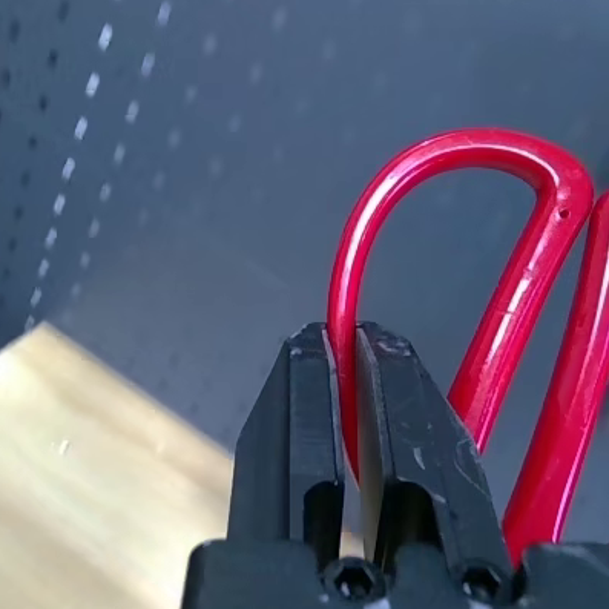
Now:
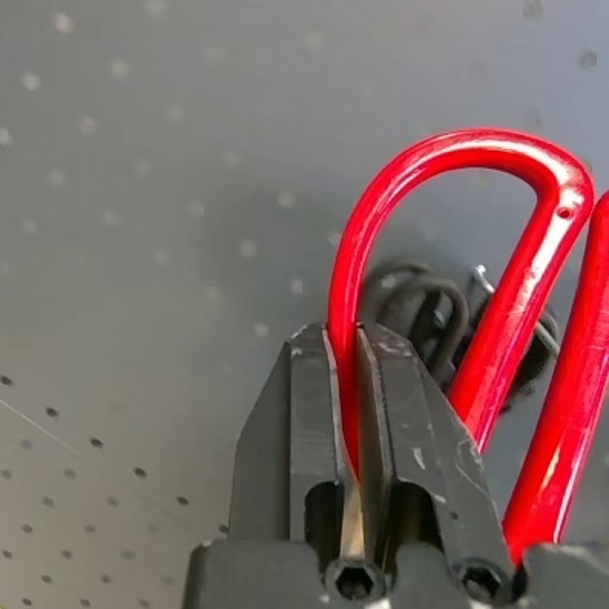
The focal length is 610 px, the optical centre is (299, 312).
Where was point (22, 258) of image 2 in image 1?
[296, 137]
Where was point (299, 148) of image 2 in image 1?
out of view
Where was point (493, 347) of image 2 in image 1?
moved
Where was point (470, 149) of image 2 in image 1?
moved
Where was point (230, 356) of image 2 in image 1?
[500, 215]
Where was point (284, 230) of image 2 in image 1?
[562, 67]
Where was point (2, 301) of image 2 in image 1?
[278, 182]
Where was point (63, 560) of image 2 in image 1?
hidden
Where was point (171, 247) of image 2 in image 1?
[439, 104]
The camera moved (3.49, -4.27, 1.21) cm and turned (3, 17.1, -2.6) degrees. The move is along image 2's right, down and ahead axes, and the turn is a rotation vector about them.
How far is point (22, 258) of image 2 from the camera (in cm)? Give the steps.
In image 1: (296, 137)
Lens distortion: small
Corrected for the turn = (296, 137) rotated by (-3, -17.1, 2.6) degrees = (117, 160)
Parallax in y = 160 - 258 = -98 px
Pixels from centre = 160 - 312 = -152 px
Depth = (focal length · move down - pixels from centre · move ahead) / parallax = (610 · (-4.27) - (-152) · 1.21) / (-98) = (-2604.7 - (-183.92)) / (-98) = -2420.78 / (-98) = 24.7 cm
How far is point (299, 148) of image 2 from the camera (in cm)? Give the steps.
In image 1: out of view, so can't triangulate
Depth ≈ 21.5 cm
